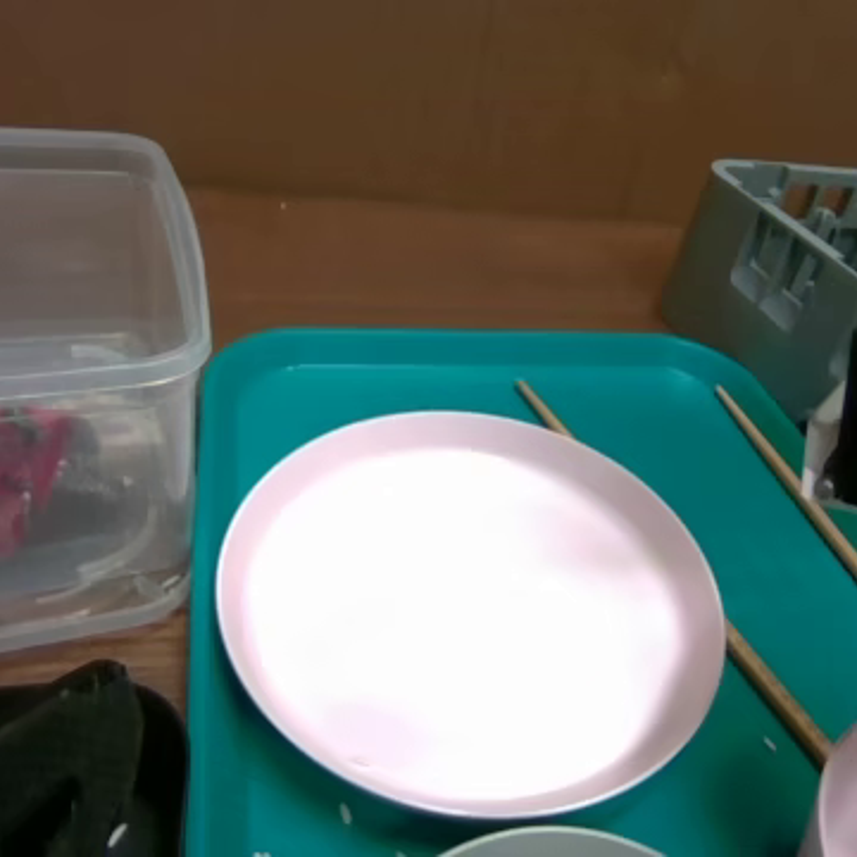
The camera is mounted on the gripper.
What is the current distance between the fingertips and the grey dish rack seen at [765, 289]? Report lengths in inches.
About 15.5 in.
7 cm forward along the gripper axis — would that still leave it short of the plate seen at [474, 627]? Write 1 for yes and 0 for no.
1
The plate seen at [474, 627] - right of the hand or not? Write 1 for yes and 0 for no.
0
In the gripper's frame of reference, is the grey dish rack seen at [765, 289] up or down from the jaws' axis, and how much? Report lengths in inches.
Down: 2.0 in.
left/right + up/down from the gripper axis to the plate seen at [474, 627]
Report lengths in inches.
Left: 0.5 in and down: 4.7 in.
